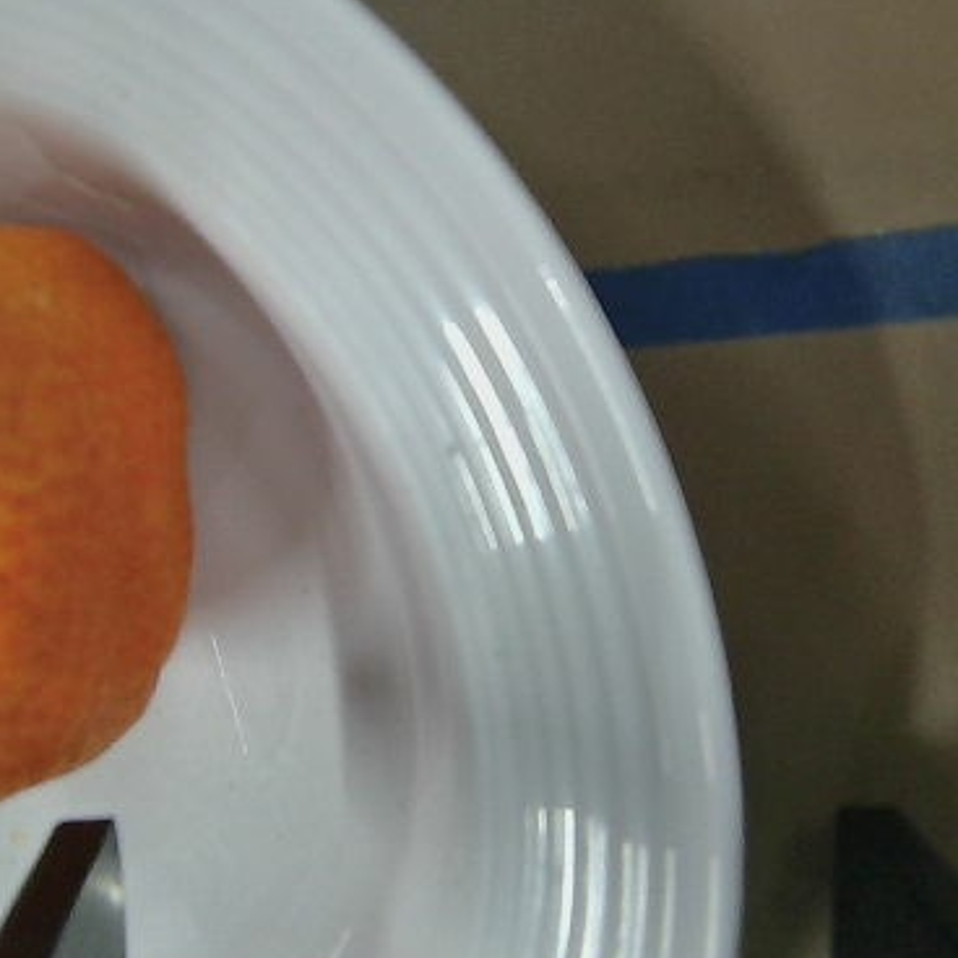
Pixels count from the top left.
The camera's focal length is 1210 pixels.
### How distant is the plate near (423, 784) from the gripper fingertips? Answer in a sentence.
The separation between the fingertips and the plate near (423, 784) measures 1.4 cm.

